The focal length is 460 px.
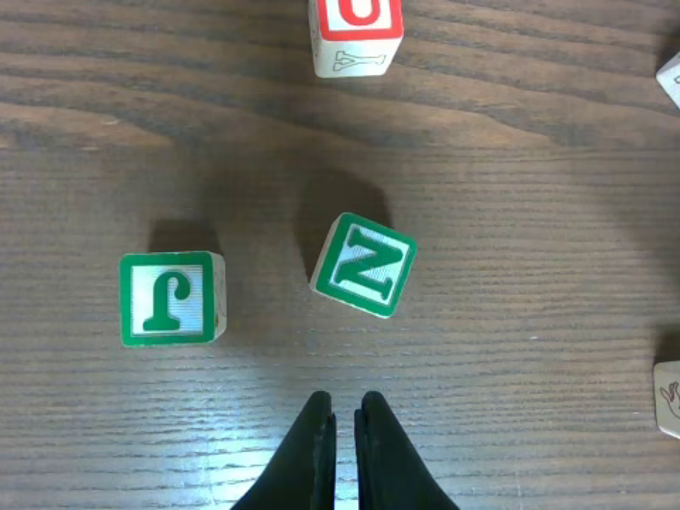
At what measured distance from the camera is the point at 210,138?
184mm

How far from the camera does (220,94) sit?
185mm

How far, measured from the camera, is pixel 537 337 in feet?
0.64

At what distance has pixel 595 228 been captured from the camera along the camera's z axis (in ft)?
0.66

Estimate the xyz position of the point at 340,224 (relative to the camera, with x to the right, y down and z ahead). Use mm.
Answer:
(0, -10, 157)

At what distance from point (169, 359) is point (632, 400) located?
197 mm

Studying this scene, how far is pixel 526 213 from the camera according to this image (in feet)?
0.65

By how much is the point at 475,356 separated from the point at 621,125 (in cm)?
12.3

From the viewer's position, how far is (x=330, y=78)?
0.19 m

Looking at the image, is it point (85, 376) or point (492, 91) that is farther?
point (492, 91)

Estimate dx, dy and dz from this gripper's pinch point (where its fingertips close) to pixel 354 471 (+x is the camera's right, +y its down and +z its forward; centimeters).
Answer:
(0.7, 5.3, 8.9)

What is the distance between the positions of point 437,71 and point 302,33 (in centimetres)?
5.9

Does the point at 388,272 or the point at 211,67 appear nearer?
the point at 388,272

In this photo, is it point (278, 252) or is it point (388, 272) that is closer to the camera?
point (388, 272)

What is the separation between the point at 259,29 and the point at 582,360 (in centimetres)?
19.5

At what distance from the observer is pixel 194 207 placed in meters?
0.18

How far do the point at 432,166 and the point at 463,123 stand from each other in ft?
0.08

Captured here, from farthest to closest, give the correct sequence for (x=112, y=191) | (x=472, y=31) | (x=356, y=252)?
1. (x=472, y=31)
2. (x=112, y=191)
3. (x=356, y=252)

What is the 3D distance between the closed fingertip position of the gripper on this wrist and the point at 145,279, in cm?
8.6

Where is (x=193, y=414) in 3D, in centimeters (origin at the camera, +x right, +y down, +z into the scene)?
(-5.7, 6.2, 17.8)

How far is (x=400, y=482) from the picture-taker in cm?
6.2

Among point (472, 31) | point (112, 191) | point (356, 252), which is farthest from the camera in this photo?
point (472, 31)

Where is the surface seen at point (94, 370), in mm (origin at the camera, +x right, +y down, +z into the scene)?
(-94, 44, 174)

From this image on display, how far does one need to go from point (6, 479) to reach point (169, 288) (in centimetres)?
10.1

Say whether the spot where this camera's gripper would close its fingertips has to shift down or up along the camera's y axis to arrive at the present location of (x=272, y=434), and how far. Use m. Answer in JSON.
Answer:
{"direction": "down", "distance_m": 0.037}

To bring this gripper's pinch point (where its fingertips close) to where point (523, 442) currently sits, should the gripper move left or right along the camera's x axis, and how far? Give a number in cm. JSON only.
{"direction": "right", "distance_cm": 7.8}

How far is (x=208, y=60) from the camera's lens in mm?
185
